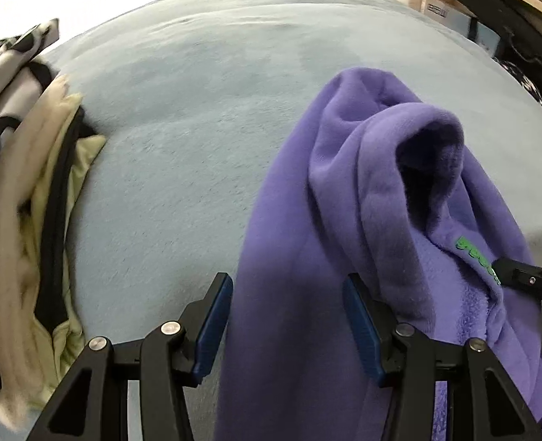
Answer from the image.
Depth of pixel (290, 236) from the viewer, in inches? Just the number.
4.9
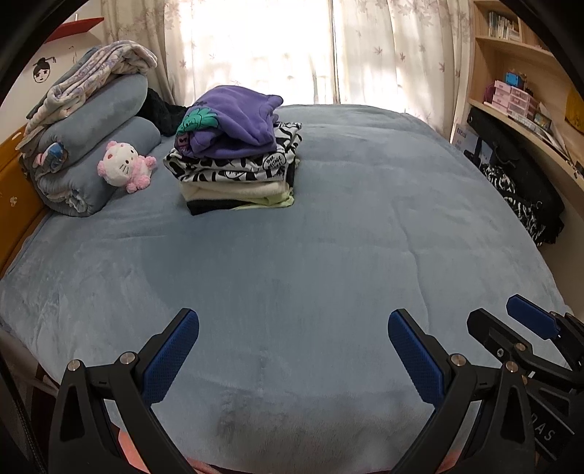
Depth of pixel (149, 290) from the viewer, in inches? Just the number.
14.3
